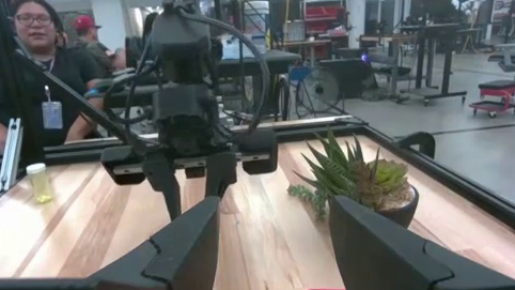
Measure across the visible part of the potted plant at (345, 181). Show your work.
Real span ≈ 12.8 cm
Endpoints: (308, 164), (413, 212)
Span in the image = √((413 − 308)² + (212 − 164)²) = 115 px
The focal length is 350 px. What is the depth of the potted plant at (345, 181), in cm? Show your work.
Distance from the camera = focal length × real span / span in the image = 350 × 12.8 / 115 = 39.0 cm
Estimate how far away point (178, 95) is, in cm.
33.3
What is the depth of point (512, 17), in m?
3.882
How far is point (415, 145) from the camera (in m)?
0.679
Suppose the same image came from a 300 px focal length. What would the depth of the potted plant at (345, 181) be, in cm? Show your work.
Distance from the camera = focal length × real span / span in the image = 300 × 12.8 / 115 = 33.4 cm
